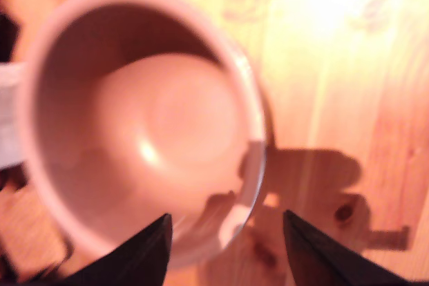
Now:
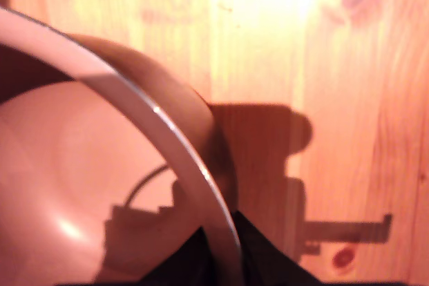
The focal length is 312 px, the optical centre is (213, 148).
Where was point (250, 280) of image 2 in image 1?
on the gripper
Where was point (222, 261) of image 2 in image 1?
moved
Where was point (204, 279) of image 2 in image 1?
on the gripper
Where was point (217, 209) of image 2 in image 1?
moved
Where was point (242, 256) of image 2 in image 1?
on the gripper
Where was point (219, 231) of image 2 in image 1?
moved
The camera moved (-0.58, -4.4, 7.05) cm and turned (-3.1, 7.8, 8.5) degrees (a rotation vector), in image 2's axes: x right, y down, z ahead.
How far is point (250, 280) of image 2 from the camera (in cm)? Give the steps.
In image 1: it moves with the camera, so can't triangulate
Estimated depth ≈ 9.3 cm
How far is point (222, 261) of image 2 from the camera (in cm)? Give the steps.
In image 1: it moved, so can't triangulate
Estimated depth ≈ 10.0 cm
